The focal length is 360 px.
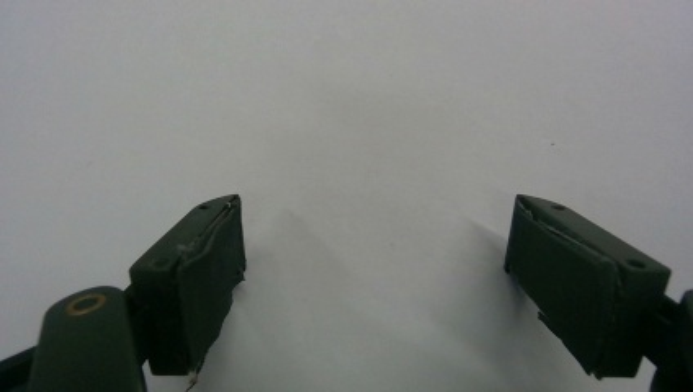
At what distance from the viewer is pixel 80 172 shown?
0.117m

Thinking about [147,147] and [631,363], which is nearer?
[631,363]

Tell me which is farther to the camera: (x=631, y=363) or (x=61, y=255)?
(x=61, y=255)

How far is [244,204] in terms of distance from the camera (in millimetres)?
112

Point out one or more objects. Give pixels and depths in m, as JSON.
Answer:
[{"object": "empty grey mat", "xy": [352, 106], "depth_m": 0.133}]

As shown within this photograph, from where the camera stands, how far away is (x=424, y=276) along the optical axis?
0.101 meters

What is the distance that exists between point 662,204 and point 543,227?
7.4cm

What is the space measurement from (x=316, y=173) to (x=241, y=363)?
0.060 meters

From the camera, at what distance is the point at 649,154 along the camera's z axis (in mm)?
127

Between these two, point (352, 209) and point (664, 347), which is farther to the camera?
point (352, 209)

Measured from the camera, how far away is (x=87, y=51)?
0.481 feet

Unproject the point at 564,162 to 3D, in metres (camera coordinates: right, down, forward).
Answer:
(0.077, -0.012, 0.123)

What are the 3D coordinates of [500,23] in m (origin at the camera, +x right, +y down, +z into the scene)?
(0.071, -0.079, 0.160)

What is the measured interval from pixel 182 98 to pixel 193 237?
8.6cm

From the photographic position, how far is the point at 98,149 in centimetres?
12.2

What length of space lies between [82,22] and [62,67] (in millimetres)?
30

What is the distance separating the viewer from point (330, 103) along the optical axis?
0.133 m

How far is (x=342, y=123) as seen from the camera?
0.129 metres
